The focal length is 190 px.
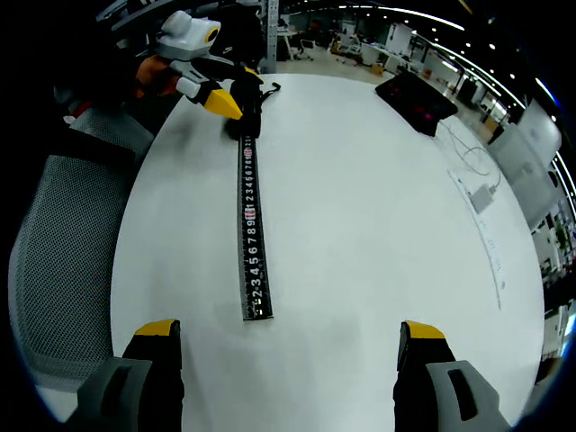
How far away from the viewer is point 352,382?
12.8 cm

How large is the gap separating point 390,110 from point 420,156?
170 millimetres

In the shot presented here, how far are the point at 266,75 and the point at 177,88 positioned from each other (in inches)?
15.11

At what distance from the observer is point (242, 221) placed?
18.2cm

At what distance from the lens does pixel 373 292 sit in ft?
0.550

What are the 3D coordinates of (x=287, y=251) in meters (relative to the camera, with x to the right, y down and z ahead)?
(-0.002, 0.021, 0.181)

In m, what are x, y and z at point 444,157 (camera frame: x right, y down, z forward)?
(0.336, -0.157, 0.293)

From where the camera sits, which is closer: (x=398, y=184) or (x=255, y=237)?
(x=255, y=237)

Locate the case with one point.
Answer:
(245, 112)

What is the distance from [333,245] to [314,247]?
0.77 inches

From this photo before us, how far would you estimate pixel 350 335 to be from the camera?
0.149 meters

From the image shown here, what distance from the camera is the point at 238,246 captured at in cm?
17.5

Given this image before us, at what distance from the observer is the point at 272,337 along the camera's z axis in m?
0.146

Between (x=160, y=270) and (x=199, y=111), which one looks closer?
(x=160, y=270)

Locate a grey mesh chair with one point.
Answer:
[63,260]

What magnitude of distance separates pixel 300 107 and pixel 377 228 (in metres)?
0.260

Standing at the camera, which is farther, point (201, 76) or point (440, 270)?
point (440, 270)

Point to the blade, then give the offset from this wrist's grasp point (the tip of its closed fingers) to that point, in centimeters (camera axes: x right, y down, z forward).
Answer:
(250, 235), offset (-4.1, -5.6, 5.2)

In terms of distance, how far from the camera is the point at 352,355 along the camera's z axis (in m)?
0.141

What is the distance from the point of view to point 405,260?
0.185m
